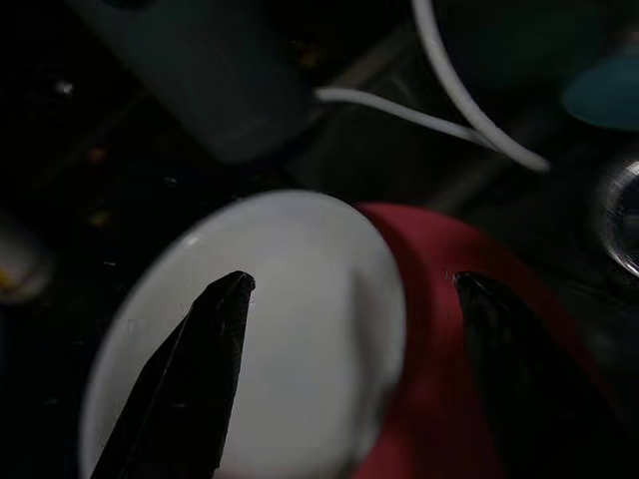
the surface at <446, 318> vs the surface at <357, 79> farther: the surface at <357, 79>
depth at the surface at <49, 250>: 38 cm
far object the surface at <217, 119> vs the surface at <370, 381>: the surface at <217, 119>
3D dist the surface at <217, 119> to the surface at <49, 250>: 22 cm
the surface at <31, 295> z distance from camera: 36 cm
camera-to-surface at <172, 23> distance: 25 cm
